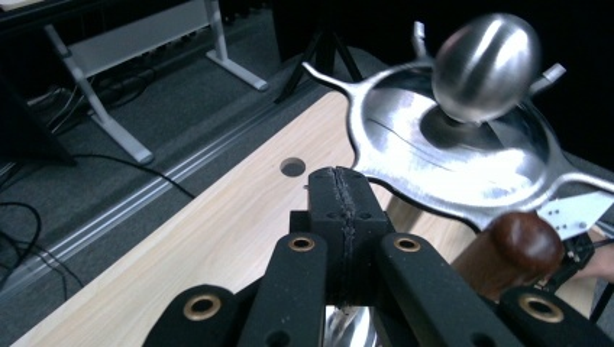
From the viewpoint of this shot, is the surface at (0, 193) under 3 metres away?
Yep.
Tell me the distance from the viewpoint to the surface at (96, 164). [metres]
Roughly 1.48 metres.
Of the surface at (393, 271) and the surface at (188, 271), which sits deeper in the scene?
The surface at (188, 271).
